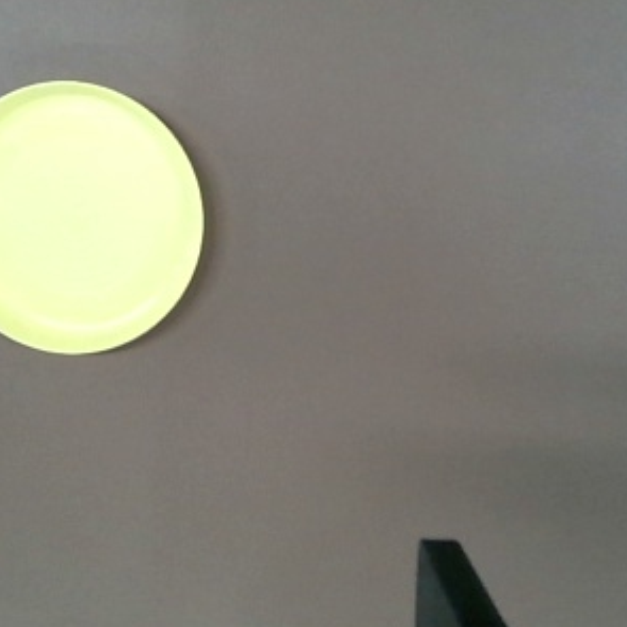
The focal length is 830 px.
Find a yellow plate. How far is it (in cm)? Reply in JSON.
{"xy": [71, 219], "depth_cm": 57.0}
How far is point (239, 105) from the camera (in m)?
0.55
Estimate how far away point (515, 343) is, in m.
0.56
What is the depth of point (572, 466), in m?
0.56
